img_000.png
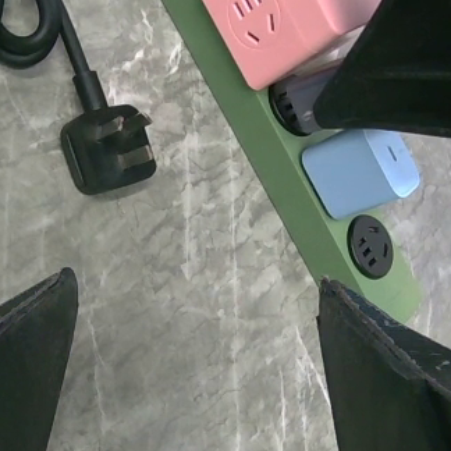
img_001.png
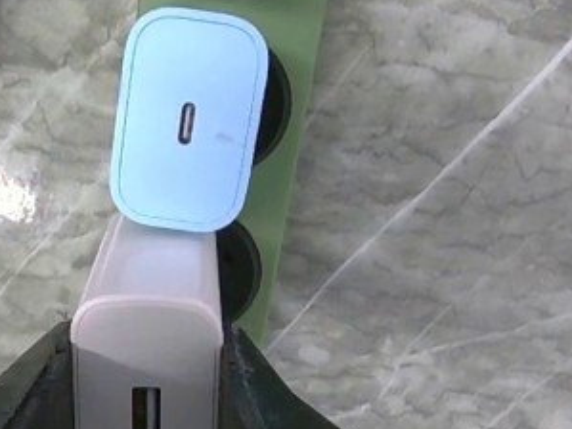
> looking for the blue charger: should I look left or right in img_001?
left
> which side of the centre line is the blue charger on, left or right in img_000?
right
